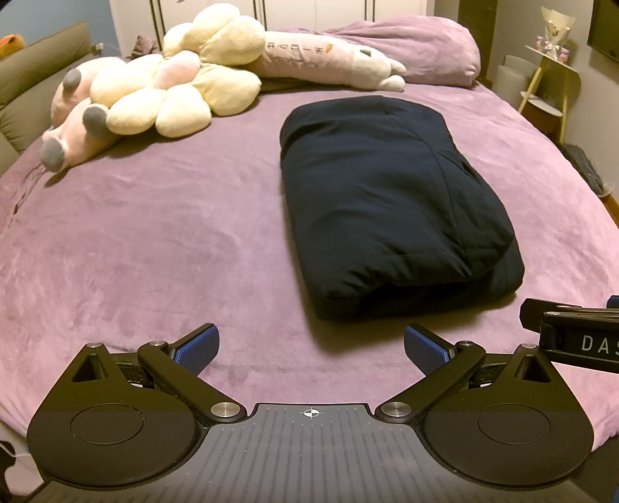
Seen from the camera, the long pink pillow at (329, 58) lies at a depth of 65.5 cm.
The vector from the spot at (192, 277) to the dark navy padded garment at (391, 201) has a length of 24.9 cm.
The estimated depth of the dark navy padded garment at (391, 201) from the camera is 25.7 cm.
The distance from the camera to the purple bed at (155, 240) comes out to 38.4 cm.
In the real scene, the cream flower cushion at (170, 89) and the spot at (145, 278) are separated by 55.7 cm, point to point.
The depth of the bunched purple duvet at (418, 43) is 71.2 cm.
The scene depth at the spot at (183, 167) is 51.3 cm.
